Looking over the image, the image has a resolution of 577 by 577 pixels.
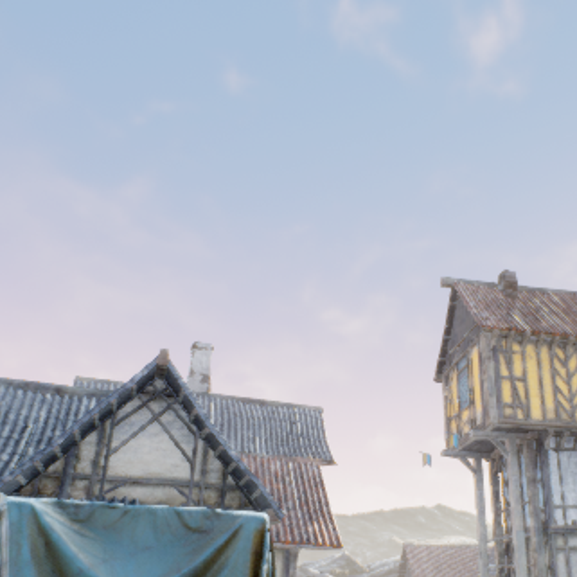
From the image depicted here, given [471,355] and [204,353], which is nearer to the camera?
[471,355]

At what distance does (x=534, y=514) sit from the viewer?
1568 cm

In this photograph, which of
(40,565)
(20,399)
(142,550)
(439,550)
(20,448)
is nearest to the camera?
(40,565)

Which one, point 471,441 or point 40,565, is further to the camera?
point 471,441

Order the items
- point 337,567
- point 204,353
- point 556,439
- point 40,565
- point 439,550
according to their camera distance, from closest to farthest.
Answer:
point 40,565 → point 556,439 → point 204,353 → point 439,550 → point 337,567

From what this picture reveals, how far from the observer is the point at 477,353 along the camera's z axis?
1805 centimetres

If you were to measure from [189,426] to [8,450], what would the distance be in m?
3.44

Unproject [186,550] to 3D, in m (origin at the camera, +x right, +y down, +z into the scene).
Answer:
(-1.31, 3.40, 7.15)

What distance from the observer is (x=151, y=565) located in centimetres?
696

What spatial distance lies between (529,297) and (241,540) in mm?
16473

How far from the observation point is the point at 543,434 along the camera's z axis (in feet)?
54.9

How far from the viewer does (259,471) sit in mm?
17879

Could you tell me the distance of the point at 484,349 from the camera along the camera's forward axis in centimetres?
1748

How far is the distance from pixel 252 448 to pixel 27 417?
1085cm

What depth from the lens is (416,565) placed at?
138 feet

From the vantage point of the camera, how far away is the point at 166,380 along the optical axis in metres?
12.0

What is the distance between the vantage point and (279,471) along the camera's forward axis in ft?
59.4

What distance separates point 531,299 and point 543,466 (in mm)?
6524

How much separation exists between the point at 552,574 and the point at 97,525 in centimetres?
1354

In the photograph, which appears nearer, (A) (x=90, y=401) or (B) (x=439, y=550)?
(A) (x=90, y=401)

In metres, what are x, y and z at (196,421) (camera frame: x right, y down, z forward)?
(-1.80, 2.74, 11.56)

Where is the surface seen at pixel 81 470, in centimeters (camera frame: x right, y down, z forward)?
(-382, 347, 1088)

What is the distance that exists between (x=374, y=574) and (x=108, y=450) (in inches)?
2286
